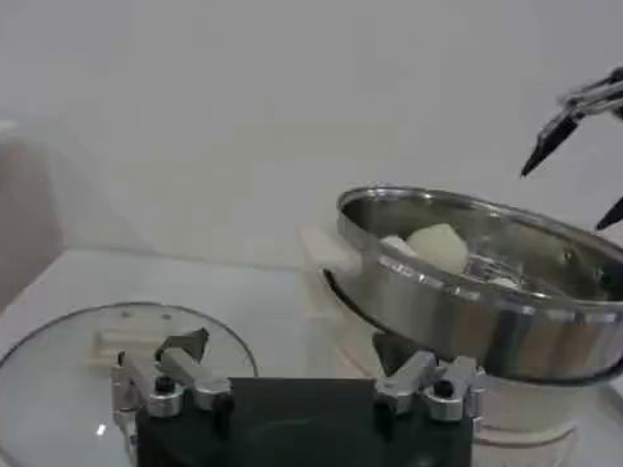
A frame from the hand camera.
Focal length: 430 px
1. Would you say the surface at (523, 257) or the surface at (183, 149) is farther from the camera?
The surface at (183, 149)
2. Tell me if the surface at (23, 229) is beyond 290 mm from the camera. Yes or no?
Yes
3. How far away does the surface at (283, 30) sit from the point where this was shot?
615 mm
4. I want to know how far the surface at (83, 23) is from the camera.
586 mm
5. How far is the surface at (569, 279) from me, looking through this camera?
498 mm
6. In this picture, how far from the camera is the surface at (603, 324)?
318 mm
7. dist the surface at (183, 149) to the surface at (603, 324)?
580 mm
8. Measure how far the surface at (83, 23) and the surface at (23, 229) are from each other.
369 mm
